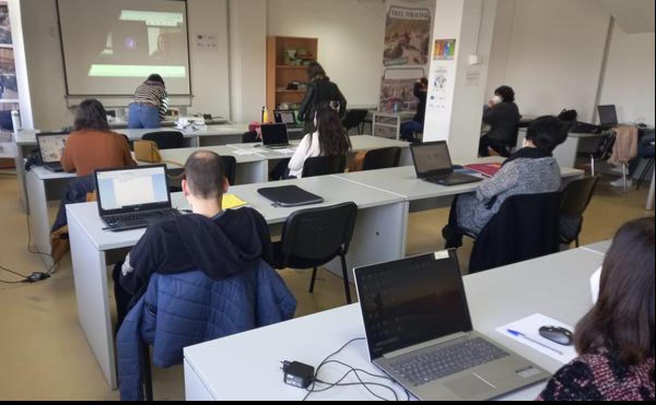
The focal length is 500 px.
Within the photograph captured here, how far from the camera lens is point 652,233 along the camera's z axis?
83 centimetres

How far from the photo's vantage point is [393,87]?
9.30 metres

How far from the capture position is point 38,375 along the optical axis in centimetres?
236

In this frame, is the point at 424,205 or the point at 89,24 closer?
the point at 424,205

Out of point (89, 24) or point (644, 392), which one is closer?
point (644, 392)

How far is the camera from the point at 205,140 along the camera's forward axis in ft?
18.4

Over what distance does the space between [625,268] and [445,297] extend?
0.62 metres

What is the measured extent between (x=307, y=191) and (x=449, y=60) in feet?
9.36

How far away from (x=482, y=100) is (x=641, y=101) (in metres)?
5.02

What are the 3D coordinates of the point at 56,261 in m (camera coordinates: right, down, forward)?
(-1.86, 0.41, 3.46)

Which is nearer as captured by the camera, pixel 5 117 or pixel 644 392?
pixel 644 392

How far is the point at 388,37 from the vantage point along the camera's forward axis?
8984 mm

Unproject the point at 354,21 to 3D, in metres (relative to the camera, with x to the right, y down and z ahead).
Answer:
(0.47, -3.18, 8.84)

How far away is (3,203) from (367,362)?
5.07 meters

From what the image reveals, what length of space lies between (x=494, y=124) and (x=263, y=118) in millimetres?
2974

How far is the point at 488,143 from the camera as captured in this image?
6363mm

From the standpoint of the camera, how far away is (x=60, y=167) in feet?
11.6

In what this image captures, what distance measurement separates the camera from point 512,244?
289cm

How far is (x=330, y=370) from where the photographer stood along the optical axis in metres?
1.29

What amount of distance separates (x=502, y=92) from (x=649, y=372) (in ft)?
19.5

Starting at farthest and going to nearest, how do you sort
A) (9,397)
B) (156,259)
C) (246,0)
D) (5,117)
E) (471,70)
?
(246,0)
(5,117)
(471,70)
(9,397)
(156,259)

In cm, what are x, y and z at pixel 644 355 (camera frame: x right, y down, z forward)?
(55, 27, 88)

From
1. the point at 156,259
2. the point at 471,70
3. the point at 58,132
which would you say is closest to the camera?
the point at 156,259
